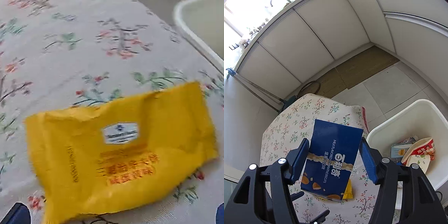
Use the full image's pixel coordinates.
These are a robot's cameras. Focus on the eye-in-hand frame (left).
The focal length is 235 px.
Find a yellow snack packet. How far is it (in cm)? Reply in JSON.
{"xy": [121, 148], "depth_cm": 15.1}
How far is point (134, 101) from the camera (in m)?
0.16
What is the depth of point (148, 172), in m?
0.15
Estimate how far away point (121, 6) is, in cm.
21.8
